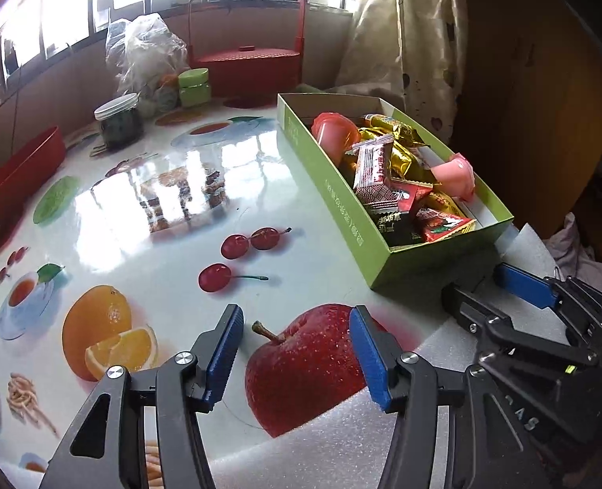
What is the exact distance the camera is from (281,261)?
149mm

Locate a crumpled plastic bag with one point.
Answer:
(146, 51)

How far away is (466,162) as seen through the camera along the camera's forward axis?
0.569 feet

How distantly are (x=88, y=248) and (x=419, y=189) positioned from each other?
25.6 centimetres

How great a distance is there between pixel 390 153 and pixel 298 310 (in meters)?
0.12

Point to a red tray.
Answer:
[23, 170]

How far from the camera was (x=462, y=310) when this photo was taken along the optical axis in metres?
0.11

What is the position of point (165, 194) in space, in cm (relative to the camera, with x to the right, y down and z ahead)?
(-11.7, -4.4, 18.3)

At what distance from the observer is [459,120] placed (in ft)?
1.83

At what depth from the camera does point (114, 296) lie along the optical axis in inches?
4.74

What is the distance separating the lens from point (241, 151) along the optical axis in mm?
230

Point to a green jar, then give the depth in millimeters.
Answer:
(193,88), 295 millimeters

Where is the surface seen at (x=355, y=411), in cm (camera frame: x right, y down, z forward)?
(2.7, 8.0, 9.4)

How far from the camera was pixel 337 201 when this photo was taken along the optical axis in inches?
6.40

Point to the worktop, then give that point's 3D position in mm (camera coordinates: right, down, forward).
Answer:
(280, 190), at (-16, -44, 192)

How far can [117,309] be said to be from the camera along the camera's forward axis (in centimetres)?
11.6

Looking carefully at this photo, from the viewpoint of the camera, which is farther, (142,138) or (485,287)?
(142,138)

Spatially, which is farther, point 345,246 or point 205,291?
point 345,246

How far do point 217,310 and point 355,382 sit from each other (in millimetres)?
83

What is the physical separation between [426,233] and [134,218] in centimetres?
21.5

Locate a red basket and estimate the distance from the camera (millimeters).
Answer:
(248,57), 315 millimeters

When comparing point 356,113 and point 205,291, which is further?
point 356,113
